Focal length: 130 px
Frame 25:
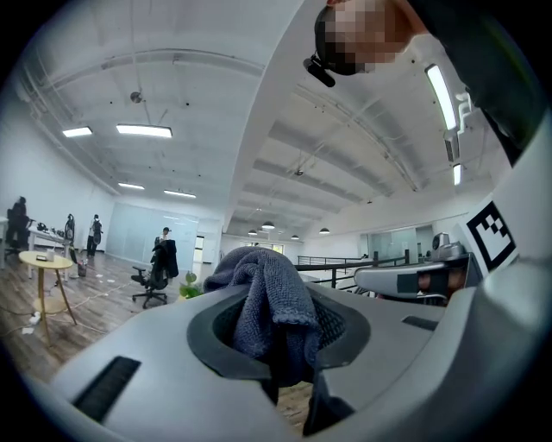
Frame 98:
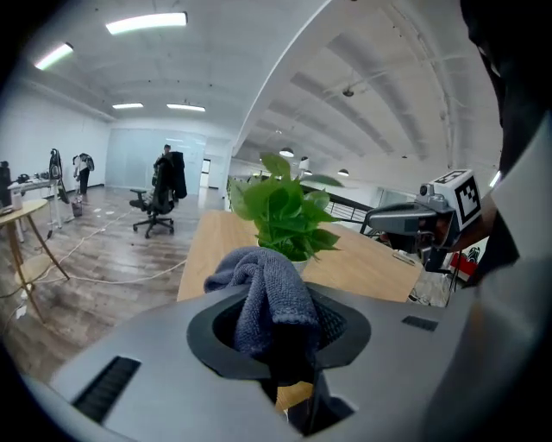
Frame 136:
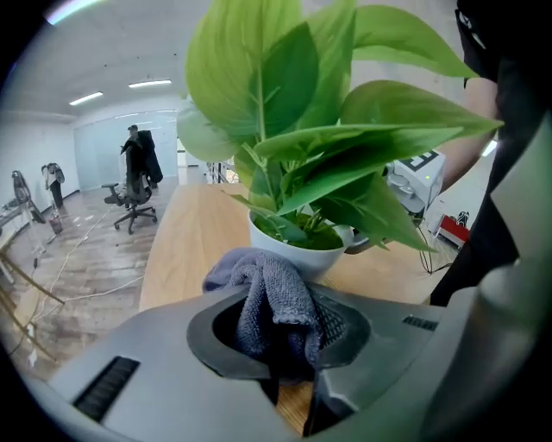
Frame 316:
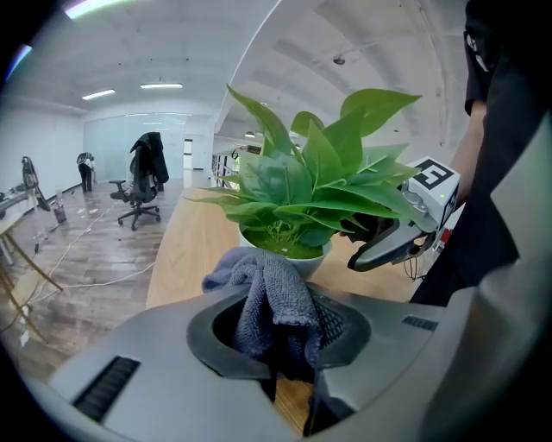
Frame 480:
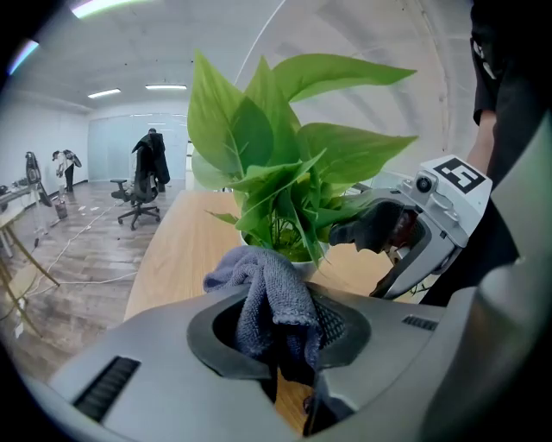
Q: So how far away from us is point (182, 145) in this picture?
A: 3.55 metres
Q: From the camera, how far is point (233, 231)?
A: 0.36 metres
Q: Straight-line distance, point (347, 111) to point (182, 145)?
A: 5.93 metres
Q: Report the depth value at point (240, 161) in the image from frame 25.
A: 1.43 metres
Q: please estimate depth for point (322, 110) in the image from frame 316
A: 3.99 metres
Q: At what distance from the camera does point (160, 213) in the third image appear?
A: 1.67 metres
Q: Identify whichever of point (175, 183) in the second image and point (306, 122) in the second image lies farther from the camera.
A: Point (306, 122) in the second image
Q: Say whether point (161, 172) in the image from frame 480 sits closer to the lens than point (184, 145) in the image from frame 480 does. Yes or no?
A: Yes
